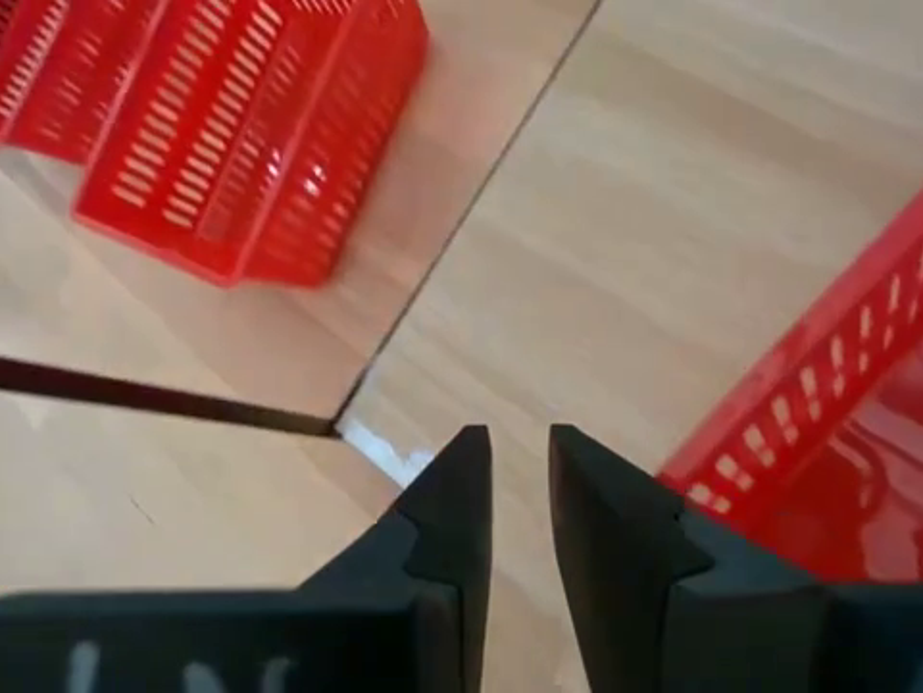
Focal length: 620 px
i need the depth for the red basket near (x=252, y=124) 30.0 centimeters or so.
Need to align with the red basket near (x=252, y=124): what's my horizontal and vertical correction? The offset is 11.6 centimeters to the left and 5.0 centimeters up.
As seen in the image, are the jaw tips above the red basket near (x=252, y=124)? No.
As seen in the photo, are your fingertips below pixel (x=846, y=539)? No.
